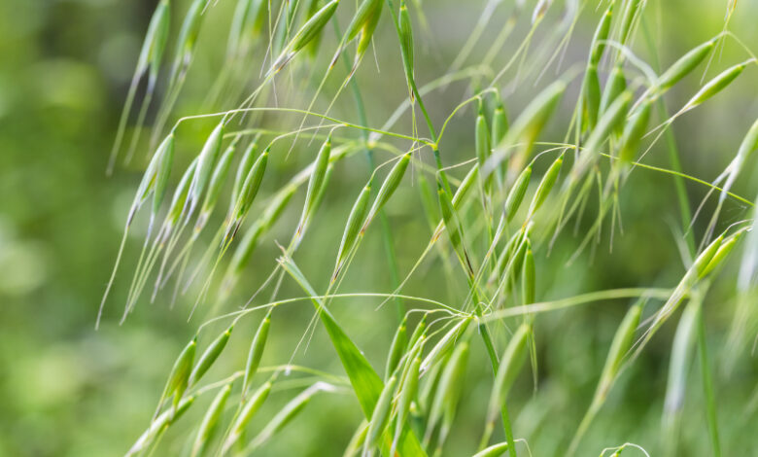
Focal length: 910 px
Q1. Tell me the distance from the viewpoint to the green seed pod located at (509,368).
A1. 7.7 inches

Q2. In this picture, how far from the camera is the spot at (523,271)?
A2. 8.5 inches

